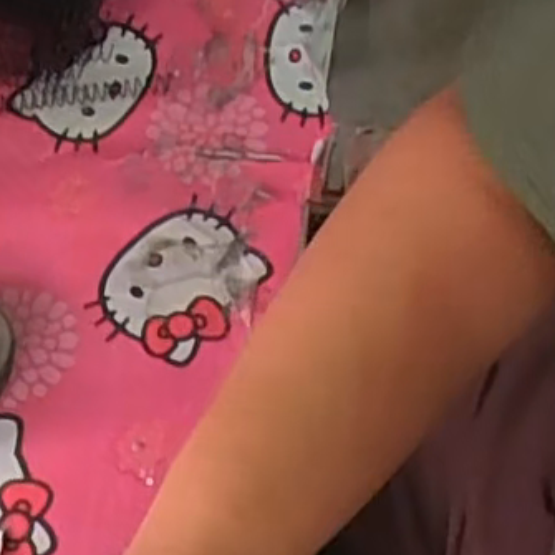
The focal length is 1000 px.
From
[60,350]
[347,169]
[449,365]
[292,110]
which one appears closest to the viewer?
[449,365]

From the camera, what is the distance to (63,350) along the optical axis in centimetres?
51.9

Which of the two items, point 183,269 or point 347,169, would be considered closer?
point 183,269

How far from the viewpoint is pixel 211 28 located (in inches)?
23.16

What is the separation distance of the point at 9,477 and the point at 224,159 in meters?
0.206

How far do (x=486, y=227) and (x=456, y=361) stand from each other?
0.048m

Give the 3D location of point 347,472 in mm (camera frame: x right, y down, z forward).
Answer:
(21, 59, 310)

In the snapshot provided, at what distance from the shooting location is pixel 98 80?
1.846 ft

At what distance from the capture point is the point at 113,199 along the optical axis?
0.541m

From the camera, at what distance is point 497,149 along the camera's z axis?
0.345 metres

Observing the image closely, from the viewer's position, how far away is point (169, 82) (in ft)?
1.866

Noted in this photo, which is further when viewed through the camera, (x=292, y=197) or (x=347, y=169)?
(x=347, y=169)

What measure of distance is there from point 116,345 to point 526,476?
0.689ft

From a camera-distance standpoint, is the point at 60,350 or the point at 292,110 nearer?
the point at 60,350

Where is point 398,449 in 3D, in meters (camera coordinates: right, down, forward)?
(0.039, 0.056, 0.334)

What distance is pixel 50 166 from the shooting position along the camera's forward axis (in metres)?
0.549

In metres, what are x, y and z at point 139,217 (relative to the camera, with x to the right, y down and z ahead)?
(-0.075, -0.032, 0.537)

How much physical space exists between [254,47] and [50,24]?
0.393ft

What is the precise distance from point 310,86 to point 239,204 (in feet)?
0.288

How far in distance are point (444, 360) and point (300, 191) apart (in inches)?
8.80

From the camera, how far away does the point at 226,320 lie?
528mm

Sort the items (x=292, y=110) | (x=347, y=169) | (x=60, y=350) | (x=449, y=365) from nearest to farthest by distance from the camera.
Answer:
(x=449, y=365)
(x=60, y=350)
(x=292, y=110)
(x=347, y=169)

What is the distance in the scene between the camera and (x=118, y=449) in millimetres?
504
